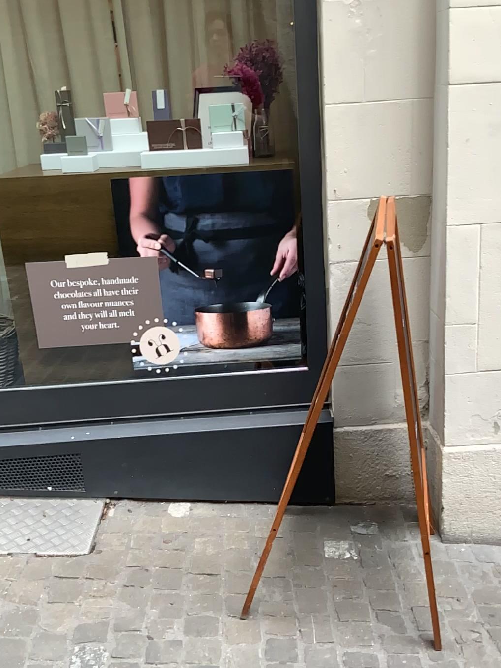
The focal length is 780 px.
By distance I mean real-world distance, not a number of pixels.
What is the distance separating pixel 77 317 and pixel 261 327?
0.63 m

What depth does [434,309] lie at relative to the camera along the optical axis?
2456 mm

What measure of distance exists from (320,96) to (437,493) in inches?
53.1

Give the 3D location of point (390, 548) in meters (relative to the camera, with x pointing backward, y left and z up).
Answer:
(-2.59, -0.47, -0.72)

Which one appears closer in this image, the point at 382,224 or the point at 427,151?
the point at 382,224

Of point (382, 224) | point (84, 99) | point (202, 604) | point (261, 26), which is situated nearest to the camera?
point (382, 224)

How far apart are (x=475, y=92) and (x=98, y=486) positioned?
1796 mm

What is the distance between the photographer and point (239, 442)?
2.78m

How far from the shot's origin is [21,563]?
7.98 feet

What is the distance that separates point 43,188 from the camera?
2.65 meters

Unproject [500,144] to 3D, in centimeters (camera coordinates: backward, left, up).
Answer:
(-231, -74, 56)

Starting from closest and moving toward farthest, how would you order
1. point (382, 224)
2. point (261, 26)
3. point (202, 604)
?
1. point (382, 224)
2. point (202, 604)
3. point (261, 26)

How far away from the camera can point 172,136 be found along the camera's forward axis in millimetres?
2848

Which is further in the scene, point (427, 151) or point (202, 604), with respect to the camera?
point (427, 151)

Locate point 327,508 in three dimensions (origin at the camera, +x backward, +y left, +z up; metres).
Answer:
(-2.82, -0.28, -0.63)

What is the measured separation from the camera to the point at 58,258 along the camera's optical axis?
8.92 ft

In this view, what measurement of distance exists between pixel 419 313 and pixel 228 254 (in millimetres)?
665

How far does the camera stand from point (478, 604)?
2351 millimetres

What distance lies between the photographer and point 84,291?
8.74ft

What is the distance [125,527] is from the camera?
2.66 metres

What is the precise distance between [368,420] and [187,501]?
2.33 ft

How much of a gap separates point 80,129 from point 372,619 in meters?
1.99
